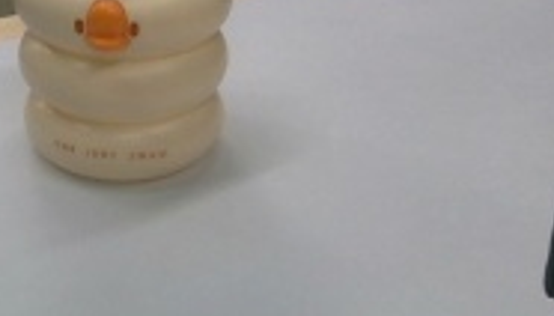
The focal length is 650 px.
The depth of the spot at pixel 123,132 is 289 mm.
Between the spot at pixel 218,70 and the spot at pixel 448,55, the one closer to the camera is the spot at pixel 218,70.
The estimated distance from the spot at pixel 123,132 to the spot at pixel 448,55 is 282 mm.
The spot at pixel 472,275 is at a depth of 283 mm.
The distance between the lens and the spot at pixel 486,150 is 374 mm.
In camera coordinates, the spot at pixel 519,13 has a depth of 574 mm.
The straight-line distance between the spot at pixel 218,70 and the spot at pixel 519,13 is 361 mm.
